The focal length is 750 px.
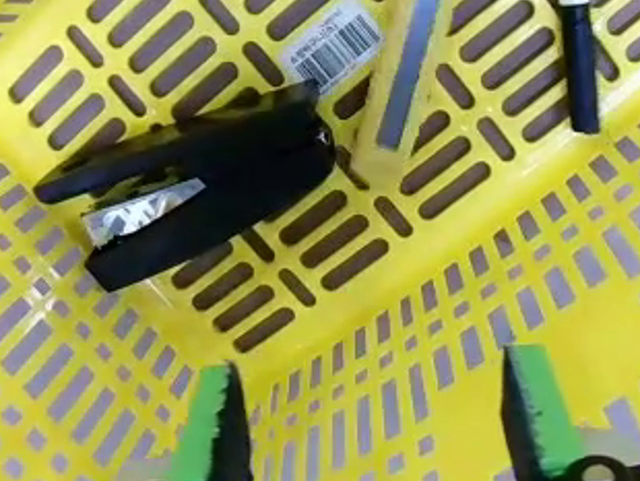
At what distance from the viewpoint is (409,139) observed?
11.16 inches

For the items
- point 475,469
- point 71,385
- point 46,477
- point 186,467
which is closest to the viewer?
point 186,467

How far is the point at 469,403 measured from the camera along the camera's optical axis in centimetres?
23.0

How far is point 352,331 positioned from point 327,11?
0.135 meters

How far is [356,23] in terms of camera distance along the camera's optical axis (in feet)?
0.918

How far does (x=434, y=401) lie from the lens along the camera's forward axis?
0.243 m

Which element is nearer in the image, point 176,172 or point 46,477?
point 46,477

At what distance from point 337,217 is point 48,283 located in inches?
4.83

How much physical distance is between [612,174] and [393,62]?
0.092m

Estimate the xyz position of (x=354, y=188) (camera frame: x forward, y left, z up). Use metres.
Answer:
(0.308, -0.014, 0.021)

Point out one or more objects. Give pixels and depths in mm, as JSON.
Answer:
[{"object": "yellow-and-black utility knife", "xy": [413, 27], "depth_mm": 264}, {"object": "black stapler", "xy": [186, 193], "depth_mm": 295}, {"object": "black cap", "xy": [581, 71], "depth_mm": 269}]

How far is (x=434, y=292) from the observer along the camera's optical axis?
297 millimetres

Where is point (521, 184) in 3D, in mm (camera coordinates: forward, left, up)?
(299, -83, 22)

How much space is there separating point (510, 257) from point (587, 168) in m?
0.048

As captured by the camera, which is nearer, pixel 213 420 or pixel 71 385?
pixel 213 420

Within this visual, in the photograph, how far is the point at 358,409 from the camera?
0.272 metres

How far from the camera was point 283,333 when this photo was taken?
1.108ft

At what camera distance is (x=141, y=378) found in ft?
0.997
